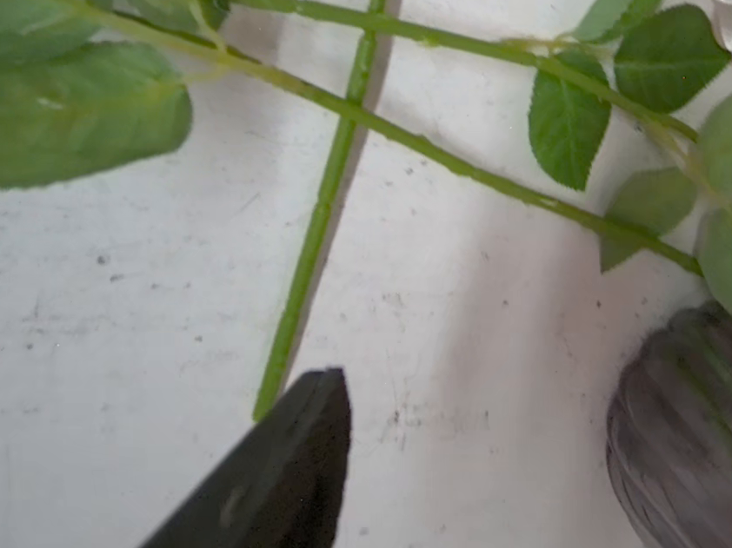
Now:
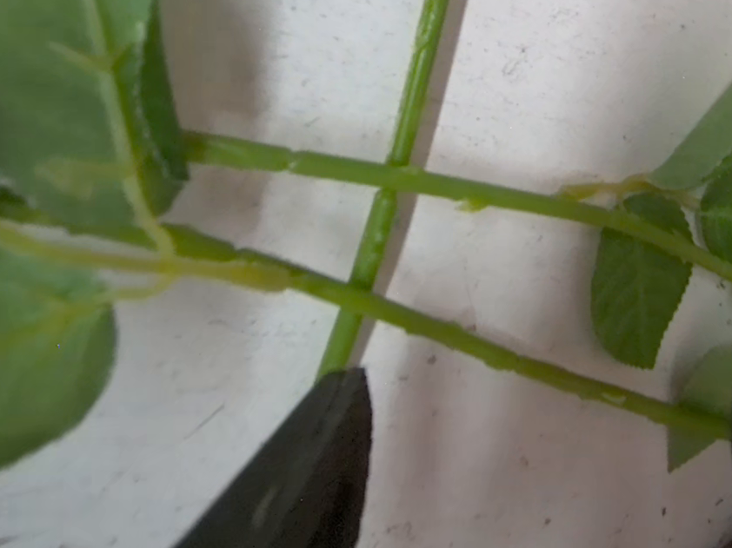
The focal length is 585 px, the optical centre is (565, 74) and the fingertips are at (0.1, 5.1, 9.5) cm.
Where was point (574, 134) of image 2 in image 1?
[511, 2]
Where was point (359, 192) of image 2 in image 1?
[348, 39]
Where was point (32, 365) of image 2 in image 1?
[144, 115]
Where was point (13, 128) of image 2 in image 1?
out of view
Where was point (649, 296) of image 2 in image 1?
[576, 130]
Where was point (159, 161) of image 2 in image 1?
out of view
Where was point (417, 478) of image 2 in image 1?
[404, 260]
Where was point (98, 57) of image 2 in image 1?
out of view
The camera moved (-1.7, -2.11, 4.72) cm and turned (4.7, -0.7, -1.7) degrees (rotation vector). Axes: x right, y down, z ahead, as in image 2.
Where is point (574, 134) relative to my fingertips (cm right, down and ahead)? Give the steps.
Same point in image 1: (511, 2)
Lens distortion: small, but non-square pixels can throw off triangulation
Depth ≈ 14.8 cm
Right of the camera = (x - centre x) × depth / focal length = (574 - 565) × 14.8 / 585 = 0.2 cm
Down from the camera = (y - centre y) × depth / focal length = (134 - 74) × 14.8 / 585 = 1.5 cm
From the fingertips = (right, down, depth) - fingertips = (0.2, 1.5, 14.8) - (0.1, 5.1, 9.5) = (0.1, -3.6, 5.3) cm
Between the fingers? no
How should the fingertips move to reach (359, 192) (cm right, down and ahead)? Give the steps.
Same point in image 1: (348, 39)
Lens distortion: small, but non-square pixels can throw off triangulation
Depth ≈ 12.8 cm
Right of the camera ≈ -4.5 cm
Down from the camera ≈ 2.4 cm
From the fingertips = (right, down, depth) - fingertips = (-4.5, 2.4, 12.8) - (0.1, 5.1, 9.5) = (-4.6, -2.7, 3.3) cm
Between the fingers? no
